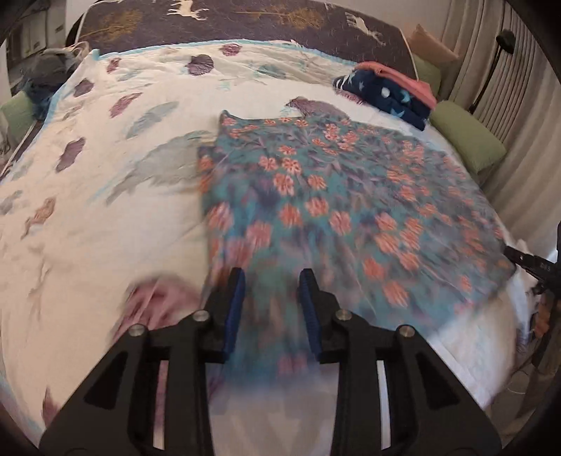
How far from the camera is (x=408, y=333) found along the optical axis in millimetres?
61

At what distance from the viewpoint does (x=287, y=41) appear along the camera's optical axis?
0.680 meters

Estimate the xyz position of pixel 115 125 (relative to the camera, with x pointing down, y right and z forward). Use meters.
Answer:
(-0.200, -0.328, 0.330)

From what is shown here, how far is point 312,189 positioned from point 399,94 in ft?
1.394

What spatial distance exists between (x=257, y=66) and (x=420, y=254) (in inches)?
29.14

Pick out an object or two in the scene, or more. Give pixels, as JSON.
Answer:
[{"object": "brown deer-print headboard blanket", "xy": [245, 21]}]

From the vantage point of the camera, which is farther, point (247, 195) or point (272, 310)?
point (247, 195)

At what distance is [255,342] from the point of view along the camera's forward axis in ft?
0.315

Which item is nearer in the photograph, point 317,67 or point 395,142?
point 395,142

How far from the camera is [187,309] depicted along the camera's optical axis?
4.47 inches

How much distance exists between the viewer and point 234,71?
574mm

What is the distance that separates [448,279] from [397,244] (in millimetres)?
60

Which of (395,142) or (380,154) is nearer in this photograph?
(380,154)

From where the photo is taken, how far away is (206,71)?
0.568 metres

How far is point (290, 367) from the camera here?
95mm

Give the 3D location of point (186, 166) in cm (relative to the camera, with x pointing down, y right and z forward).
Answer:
(-5.3, -8.2, 19.1)

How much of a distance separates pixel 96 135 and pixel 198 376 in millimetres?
522

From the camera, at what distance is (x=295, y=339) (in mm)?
99
